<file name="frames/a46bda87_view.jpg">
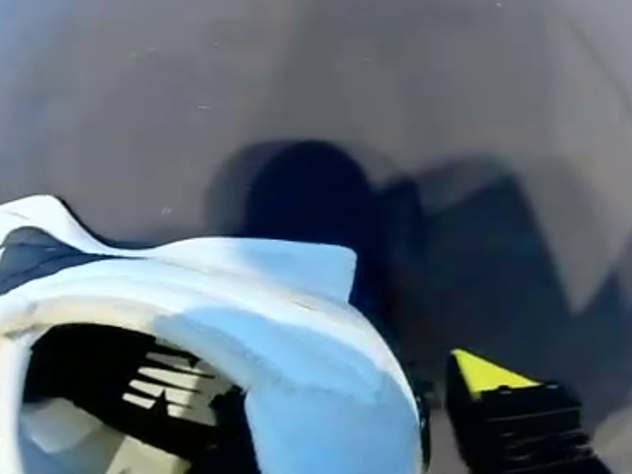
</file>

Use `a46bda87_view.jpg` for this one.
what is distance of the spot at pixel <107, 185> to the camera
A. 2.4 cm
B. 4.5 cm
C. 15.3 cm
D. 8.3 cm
C. 15.3 cm

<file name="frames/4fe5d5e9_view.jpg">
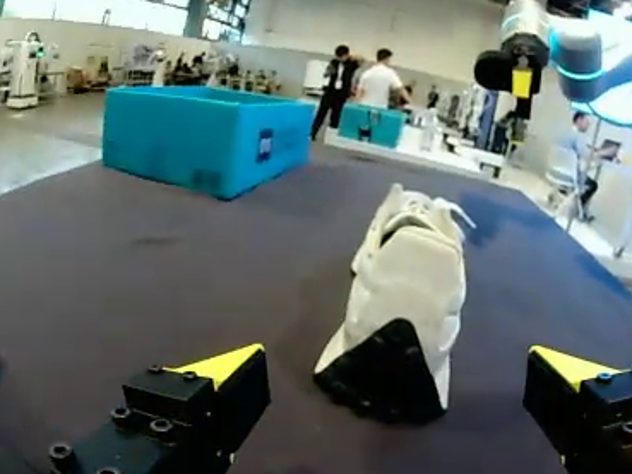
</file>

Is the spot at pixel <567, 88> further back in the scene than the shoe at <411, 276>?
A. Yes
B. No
A. Yes

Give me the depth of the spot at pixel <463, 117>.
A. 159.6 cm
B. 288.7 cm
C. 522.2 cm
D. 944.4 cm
C. 522.2 cm

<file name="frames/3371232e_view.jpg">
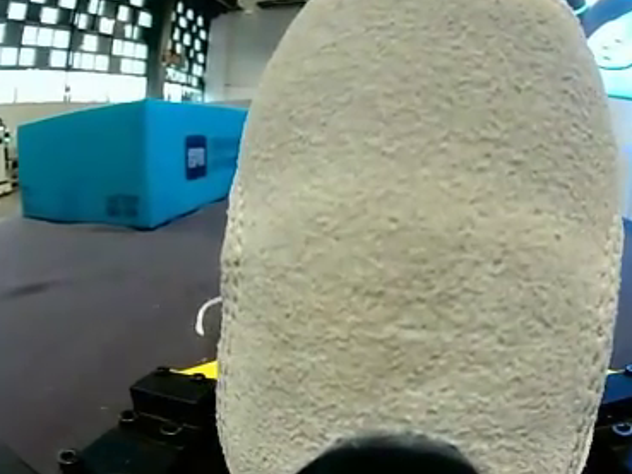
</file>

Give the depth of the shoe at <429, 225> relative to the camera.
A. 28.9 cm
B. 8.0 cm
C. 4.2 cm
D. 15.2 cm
C. 4.2 cm

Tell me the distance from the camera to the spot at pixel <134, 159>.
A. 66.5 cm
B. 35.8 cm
B. 35.8 cm

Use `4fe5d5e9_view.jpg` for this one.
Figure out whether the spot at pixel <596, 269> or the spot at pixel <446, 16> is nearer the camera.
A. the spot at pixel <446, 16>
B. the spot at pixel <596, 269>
B. the spot at pixel <596, 269>

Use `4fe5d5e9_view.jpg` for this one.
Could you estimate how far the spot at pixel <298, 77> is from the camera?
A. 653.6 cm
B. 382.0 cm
A. 653.6 cm

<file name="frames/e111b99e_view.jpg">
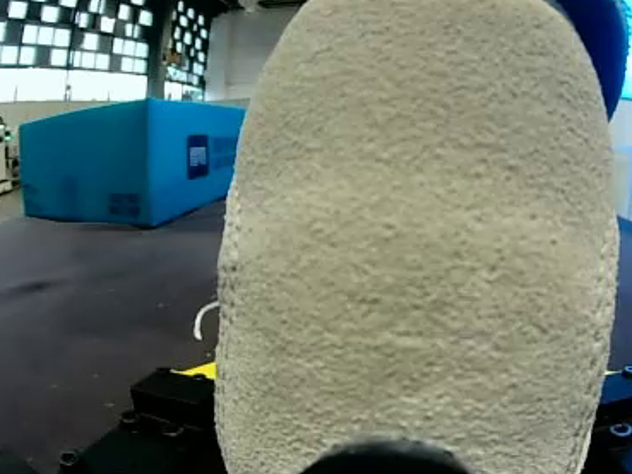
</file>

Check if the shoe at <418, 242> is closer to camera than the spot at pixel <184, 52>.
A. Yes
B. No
A. Yes

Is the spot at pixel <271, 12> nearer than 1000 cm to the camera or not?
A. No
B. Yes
B. Yes

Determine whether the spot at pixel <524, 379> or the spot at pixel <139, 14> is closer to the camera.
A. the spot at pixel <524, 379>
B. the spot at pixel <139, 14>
A. the spot at pixel <524, 379>

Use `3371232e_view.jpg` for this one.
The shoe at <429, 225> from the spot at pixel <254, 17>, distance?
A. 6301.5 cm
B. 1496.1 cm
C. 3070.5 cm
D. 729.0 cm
D. 729.0 cm

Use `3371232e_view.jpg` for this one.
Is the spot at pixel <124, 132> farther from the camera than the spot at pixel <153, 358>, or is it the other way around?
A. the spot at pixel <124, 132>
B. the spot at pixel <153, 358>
A. the spot at pixel <124, 132>

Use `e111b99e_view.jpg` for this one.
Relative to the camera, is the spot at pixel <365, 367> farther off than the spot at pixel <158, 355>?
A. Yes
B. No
B. No

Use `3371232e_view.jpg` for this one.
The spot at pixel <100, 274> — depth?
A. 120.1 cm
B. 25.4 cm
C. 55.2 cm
B. 25.4 cm

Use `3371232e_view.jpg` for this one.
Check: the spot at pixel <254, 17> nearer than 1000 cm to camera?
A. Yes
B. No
A. Yes

